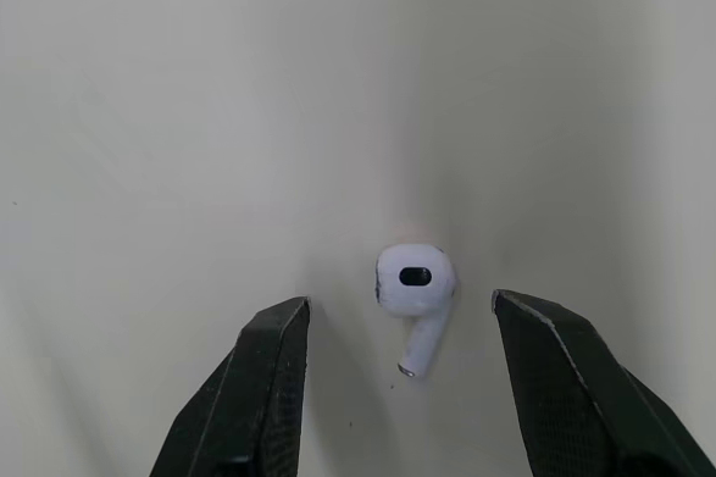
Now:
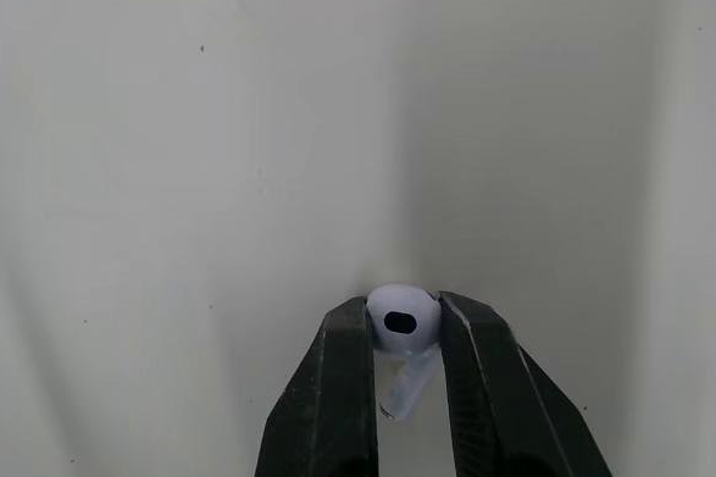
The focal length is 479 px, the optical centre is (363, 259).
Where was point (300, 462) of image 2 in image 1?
on the gripper
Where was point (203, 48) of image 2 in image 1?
out of view
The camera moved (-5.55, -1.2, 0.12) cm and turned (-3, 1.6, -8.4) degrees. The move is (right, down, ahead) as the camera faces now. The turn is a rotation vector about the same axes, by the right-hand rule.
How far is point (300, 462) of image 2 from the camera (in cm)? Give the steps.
In image 1: it moves with the camera, so can't triangulate
Depth ≈ 6.0 cm
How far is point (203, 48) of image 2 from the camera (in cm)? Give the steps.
In image 1: out of view, so can't triangulate
Depth ≈ 8.9 cm
